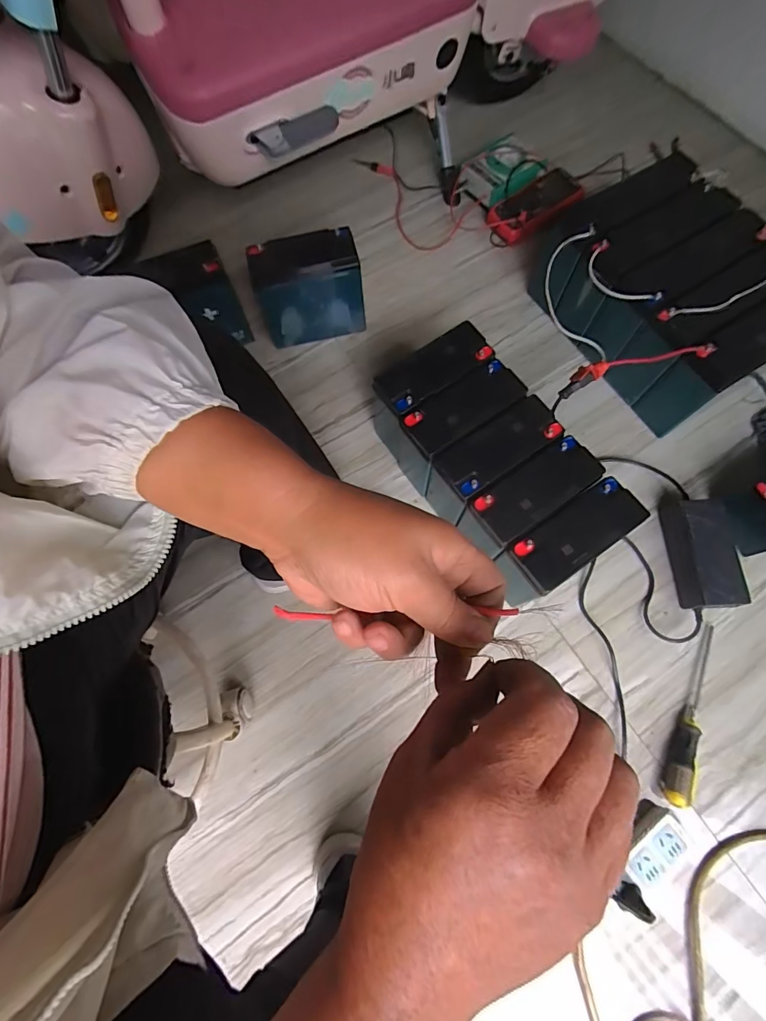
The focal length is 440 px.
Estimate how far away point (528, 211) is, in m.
0.891
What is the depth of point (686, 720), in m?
0.613
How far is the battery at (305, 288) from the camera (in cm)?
79.3
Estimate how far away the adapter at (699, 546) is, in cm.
68.7
